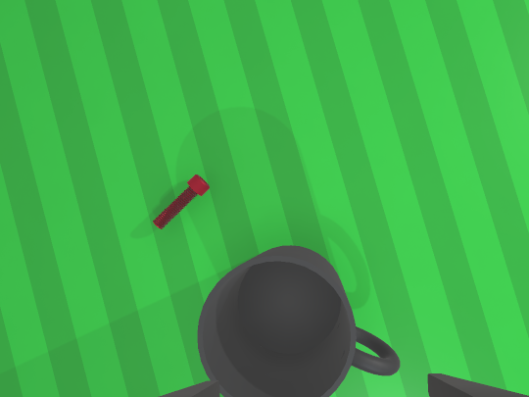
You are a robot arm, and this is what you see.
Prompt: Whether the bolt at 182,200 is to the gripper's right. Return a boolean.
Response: False

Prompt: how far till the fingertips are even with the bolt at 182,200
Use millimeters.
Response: 201 mm.

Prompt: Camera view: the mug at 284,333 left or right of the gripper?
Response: Left.

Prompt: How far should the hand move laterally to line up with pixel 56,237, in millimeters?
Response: Left: 209 mm.

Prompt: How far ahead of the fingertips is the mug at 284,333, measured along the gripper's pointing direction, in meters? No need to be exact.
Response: 0.21 m.

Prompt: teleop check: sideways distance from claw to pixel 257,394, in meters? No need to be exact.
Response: Left: 0.04 m.

